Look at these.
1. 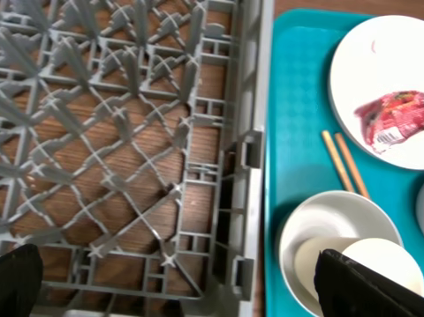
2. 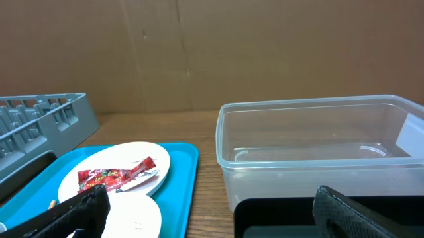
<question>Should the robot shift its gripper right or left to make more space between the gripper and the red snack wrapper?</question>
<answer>right</answer>
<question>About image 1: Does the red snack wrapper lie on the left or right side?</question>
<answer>right</answer>
